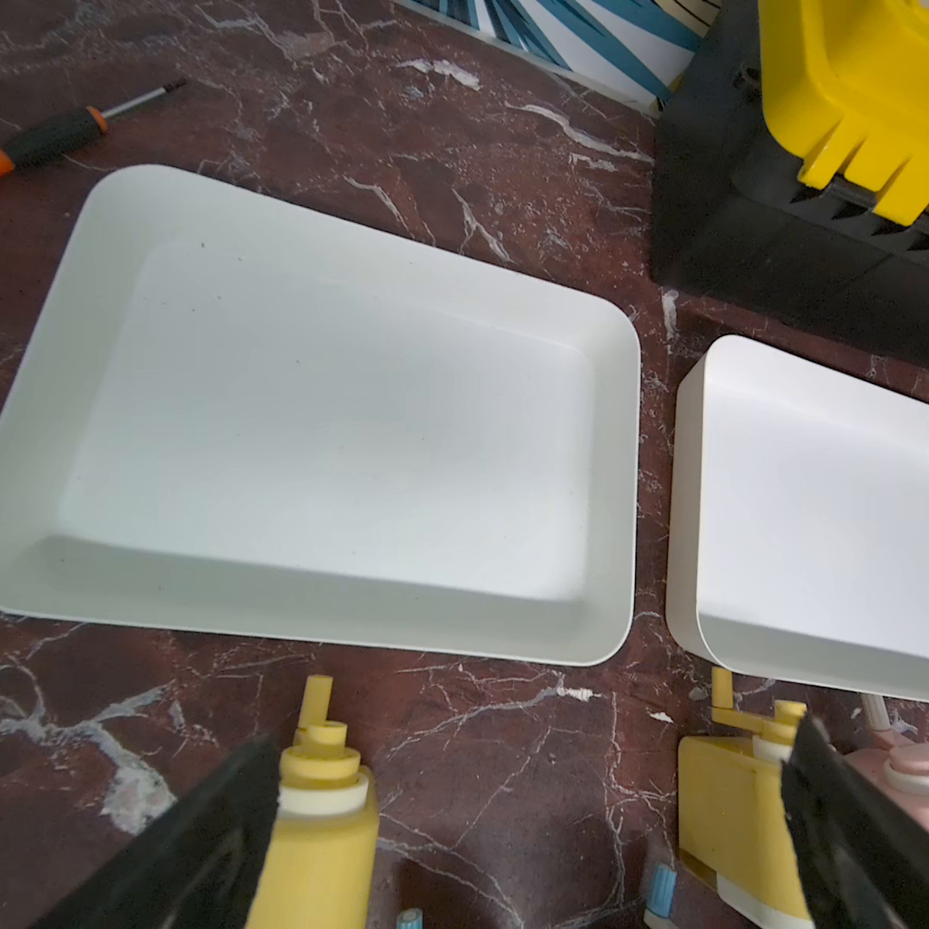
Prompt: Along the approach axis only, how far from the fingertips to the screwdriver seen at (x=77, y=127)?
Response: Around 0.241 m

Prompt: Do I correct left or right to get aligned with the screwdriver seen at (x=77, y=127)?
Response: Left

